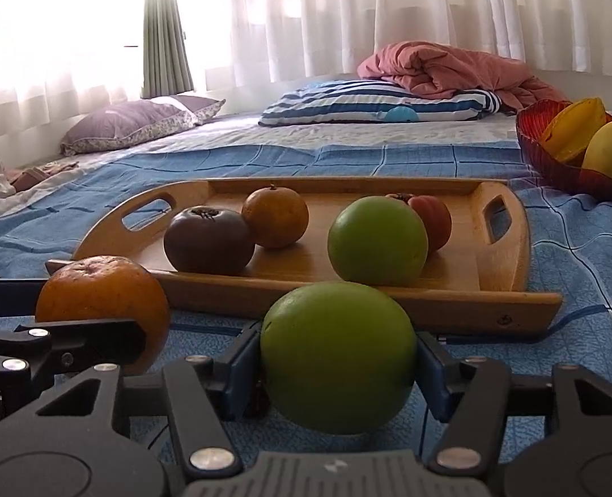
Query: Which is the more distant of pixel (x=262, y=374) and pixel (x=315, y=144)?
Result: Pixel (x=315, y=144) is further.
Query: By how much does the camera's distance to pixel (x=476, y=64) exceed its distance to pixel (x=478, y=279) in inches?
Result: 35.9 inches farther.
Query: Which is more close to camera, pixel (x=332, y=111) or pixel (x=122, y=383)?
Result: It looks like pixel (x=122, y=383) is nearer.
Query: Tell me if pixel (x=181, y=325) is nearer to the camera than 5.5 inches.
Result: no
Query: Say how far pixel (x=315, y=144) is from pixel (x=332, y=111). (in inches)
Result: Around 14.8 inches.
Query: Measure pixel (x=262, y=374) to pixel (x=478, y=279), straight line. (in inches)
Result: roughly 7.5 inches
